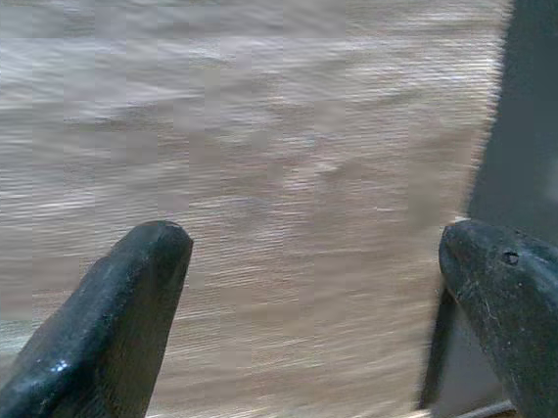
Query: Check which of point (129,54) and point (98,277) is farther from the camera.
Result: Point (129,54)
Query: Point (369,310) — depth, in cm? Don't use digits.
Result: Twenty-one centimetres
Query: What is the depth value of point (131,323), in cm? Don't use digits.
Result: Seven centimetres
